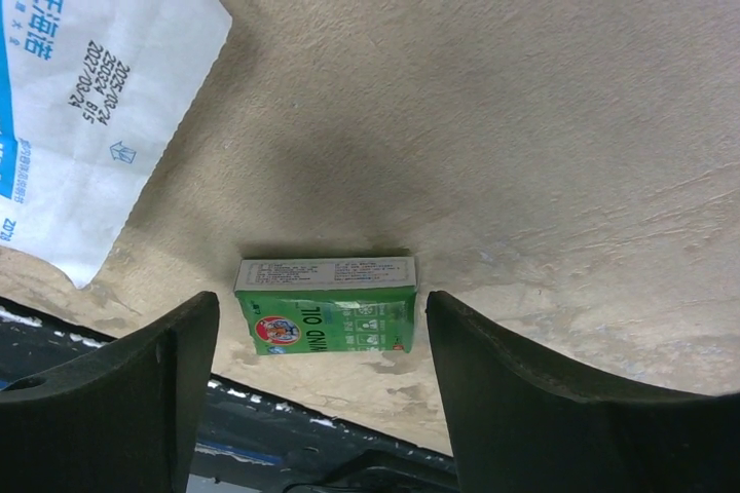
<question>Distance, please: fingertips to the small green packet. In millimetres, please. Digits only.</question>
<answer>13</answer>
